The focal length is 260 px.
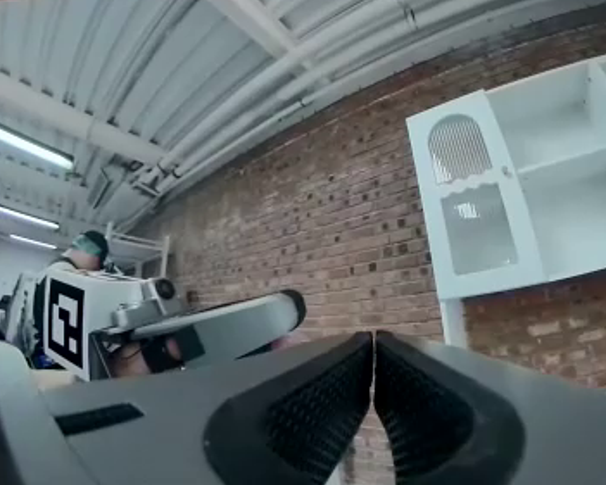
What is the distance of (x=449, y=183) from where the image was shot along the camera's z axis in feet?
2.26

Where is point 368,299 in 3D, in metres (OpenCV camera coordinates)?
(0.291, 0.268, 1.180)

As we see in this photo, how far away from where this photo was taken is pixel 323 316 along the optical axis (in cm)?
133.8

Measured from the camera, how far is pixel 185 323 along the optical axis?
0.17 m

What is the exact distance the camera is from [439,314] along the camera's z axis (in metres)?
0.95

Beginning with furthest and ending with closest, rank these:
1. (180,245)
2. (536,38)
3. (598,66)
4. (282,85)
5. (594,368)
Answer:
(180,245), (282,85), (536,38), (594,368), (598,66)

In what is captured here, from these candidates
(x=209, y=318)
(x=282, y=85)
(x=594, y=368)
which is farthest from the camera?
(x=282, y=85)

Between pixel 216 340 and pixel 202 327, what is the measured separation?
1.2cm

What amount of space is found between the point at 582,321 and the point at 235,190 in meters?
2.26

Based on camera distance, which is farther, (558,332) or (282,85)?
(282,85)

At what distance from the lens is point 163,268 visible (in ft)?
8.65

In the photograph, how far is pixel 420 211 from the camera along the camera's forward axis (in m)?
1.06

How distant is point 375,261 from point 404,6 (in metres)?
1.22

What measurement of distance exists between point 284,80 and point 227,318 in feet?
5.51

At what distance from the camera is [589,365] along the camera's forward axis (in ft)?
1.74

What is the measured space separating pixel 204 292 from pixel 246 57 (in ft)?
5.88

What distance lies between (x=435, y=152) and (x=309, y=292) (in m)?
0.97

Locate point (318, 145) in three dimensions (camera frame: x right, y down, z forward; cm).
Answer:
(8.0, -60.2, 157.7)

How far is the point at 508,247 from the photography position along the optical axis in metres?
0.56

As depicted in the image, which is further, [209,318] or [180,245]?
[180,245]

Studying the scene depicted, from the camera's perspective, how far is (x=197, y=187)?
8.730 feet

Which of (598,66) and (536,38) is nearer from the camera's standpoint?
(598,66)

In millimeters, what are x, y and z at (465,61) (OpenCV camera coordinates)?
(805, -949, 977)
